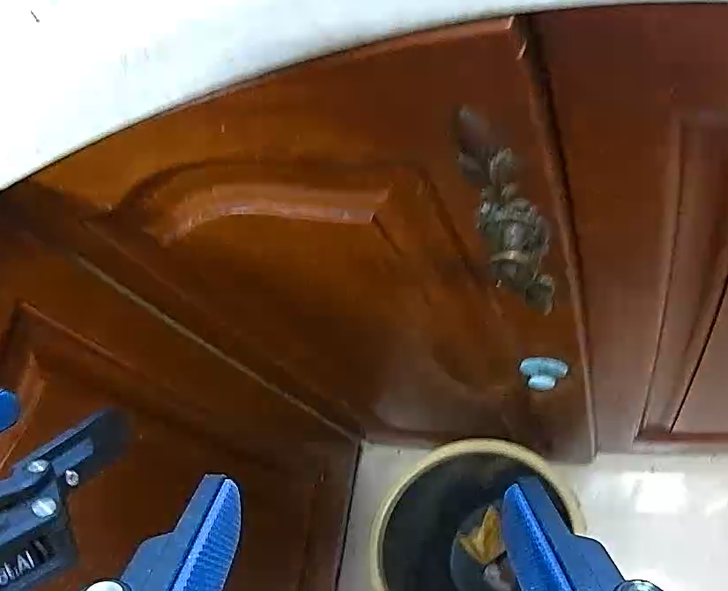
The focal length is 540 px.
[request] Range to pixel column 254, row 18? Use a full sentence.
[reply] Along the camera's viewing axis, pixel column 254, row 18 is 190 mm out.
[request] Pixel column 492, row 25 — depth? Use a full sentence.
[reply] From the viewpoint of this photo, pixel column 492, row 25 is 177 mm away.
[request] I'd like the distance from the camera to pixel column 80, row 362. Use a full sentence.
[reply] Pixel column 80, row 362 appears at a camera distance of 391 mm.
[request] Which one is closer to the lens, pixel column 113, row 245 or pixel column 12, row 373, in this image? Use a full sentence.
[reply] Comparing pixel column 113, row 245 with pixel column 12, row 373, the nearer to the camera is pixel column 12, row 373.
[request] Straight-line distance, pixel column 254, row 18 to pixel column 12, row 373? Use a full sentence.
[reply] Going straight from pixel column 254, row 18 to pixel column 12, row 373 covers 298 mm.
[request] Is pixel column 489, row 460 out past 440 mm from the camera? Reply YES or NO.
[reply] YES.
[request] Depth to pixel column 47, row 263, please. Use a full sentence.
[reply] Pixel column 47, row 263 lies at roughly 362 mm from the camera.
